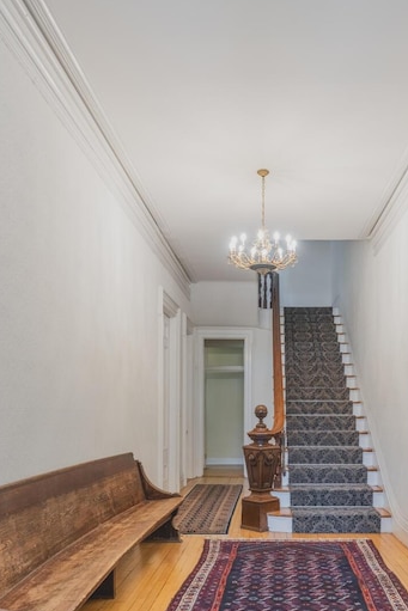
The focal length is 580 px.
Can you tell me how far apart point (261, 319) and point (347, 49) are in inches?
244

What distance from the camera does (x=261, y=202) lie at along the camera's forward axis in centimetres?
538

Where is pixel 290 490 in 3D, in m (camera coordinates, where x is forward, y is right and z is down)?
(5.28, 0.82, 1.76)

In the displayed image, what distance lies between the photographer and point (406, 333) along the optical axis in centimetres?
467

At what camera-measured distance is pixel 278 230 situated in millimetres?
6104

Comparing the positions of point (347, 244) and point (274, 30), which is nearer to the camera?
point (274, 30)

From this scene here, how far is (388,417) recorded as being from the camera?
17.2 ft

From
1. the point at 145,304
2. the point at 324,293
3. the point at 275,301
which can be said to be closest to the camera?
the point at 145,304

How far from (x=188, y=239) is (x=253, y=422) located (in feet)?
11.2

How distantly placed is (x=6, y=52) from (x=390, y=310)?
3.73 m

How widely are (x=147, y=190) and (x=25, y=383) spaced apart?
104 inches

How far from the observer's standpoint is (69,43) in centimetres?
325

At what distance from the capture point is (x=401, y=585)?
3.25 metres

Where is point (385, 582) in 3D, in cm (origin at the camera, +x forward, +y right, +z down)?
(330, 113, 172)

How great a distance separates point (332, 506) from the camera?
16.8ft

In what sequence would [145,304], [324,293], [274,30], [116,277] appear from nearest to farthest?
[274,30] → [116,277] → [145,304] → [324,293]

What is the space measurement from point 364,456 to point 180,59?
410 cm

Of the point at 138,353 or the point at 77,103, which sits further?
the point at 138,353

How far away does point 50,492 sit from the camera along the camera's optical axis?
295 centimetres

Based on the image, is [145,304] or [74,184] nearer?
[74,184]

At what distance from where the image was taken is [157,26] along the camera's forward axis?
121 inches

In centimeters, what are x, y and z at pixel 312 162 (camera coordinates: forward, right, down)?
(445, 82, -104)

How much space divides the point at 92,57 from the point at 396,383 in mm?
3378
